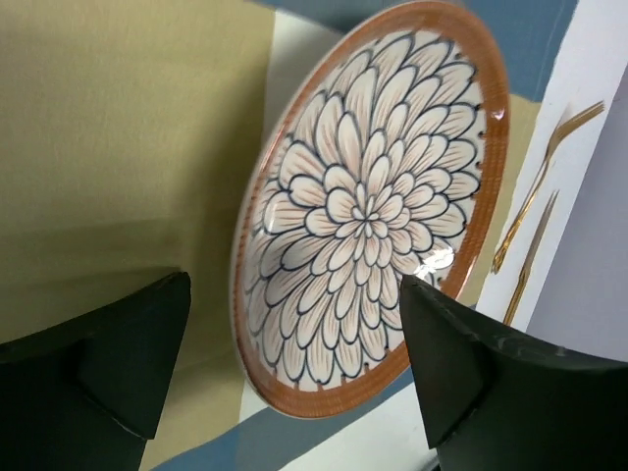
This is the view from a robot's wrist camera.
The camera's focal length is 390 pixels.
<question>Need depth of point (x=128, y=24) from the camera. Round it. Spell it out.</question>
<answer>eleven centimetres</answer>
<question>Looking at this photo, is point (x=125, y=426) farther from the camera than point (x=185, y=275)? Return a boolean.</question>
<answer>false</answer>
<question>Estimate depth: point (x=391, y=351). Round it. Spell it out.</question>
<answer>twenty-five centimetres</answer>
